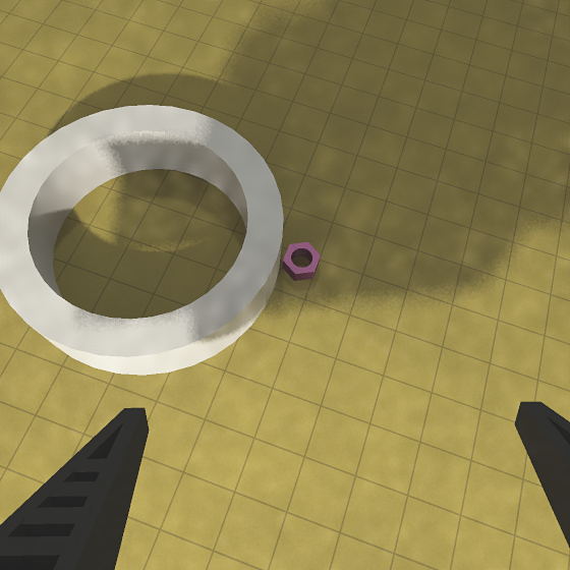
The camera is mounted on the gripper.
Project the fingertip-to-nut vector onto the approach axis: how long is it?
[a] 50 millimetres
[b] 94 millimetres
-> [b]
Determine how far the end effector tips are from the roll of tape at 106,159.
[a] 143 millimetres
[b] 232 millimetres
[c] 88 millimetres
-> [a]
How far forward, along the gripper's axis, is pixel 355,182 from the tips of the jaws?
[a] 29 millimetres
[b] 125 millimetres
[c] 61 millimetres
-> [b]
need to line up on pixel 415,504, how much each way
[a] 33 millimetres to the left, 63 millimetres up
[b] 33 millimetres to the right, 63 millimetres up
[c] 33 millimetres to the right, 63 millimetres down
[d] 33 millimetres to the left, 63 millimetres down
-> [c]
